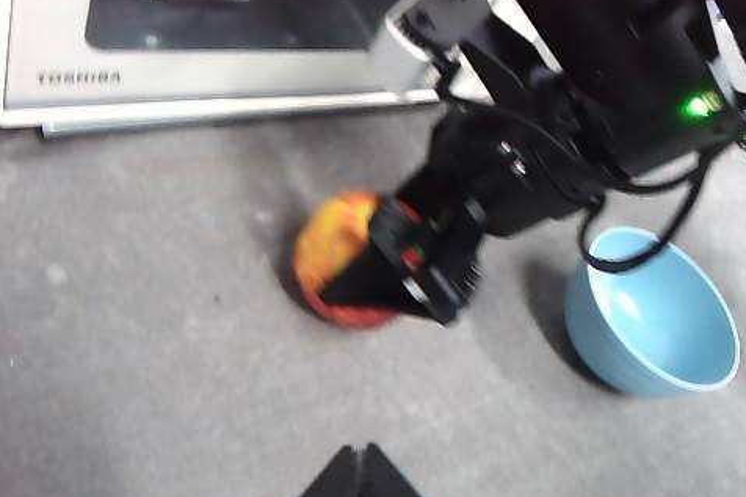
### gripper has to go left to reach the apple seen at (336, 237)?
yes

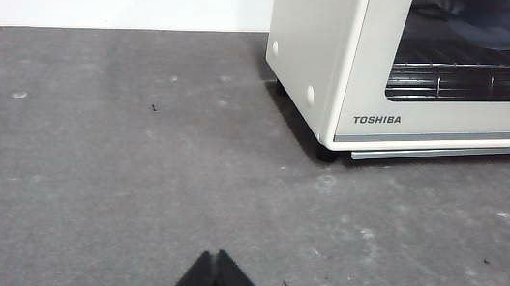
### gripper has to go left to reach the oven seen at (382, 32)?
no

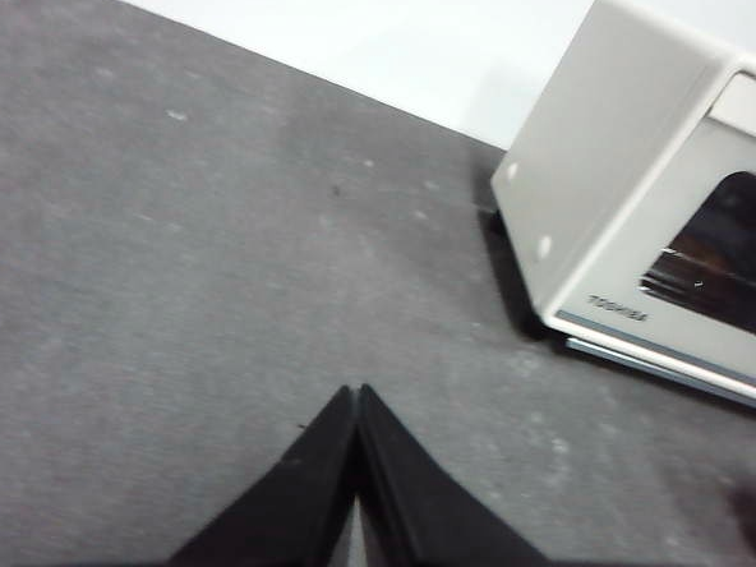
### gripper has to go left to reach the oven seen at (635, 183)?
no

